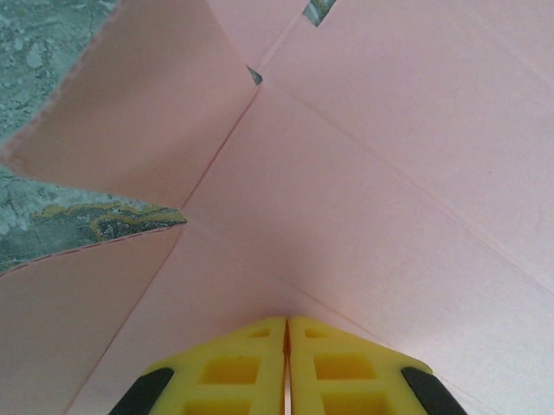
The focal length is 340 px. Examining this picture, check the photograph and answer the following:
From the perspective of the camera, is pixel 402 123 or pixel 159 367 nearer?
pixel 159 367

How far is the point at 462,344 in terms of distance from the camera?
0.100 metres

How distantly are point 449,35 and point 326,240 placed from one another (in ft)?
0.202

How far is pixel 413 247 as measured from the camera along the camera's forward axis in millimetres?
94

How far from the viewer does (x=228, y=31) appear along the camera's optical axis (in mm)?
81

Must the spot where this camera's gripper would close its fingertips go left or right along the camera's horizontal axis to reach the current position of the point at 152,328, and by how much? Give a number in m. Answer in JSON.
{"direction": "left", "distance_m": 0.036}

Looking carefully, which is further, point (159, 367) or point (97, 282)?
point (97, 282)

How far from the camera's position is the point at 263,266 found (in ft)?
0.299

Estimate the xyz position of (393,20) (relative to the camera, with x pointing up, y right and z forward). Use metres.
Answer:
(0.047, 0.028, 0.084)

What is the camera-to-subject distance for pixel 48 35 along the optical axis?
0.078m

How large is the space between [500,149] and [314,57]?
56 millimetres

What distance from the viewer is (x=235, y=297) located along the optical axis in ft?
0.301

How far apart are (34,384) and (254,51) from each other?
0.105 meters

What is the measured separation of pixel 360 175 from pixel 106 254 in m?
0.069

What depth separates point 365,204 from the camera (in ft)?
0.297

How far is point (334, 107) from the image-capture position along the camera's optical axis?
86mm

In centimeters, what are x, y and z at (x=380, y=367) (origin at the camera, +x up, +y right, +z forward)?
(-3.0, 1.9, 6.3)

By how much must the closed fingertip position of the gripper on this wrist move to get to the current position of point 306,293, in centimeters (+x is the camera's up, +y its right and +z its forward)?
(1.2, 0.6, 0.0)

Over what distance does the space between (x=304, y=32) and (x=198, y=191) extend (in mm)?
47

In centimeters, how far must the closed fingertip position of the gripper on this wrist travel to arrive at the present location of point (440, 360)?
4.8

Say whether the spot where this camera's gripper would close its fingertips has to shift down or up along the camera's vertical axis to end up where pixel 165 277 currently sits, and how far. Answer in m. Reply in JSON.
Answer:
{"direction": "up", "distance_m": 0.017}

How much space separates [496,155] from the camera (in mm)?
91

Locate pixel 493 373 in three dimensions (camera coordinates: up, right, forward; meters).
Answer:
(-0.051, 0.065, 0.103)

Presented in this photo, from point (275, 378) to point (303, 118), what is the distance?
5.9 centimetres
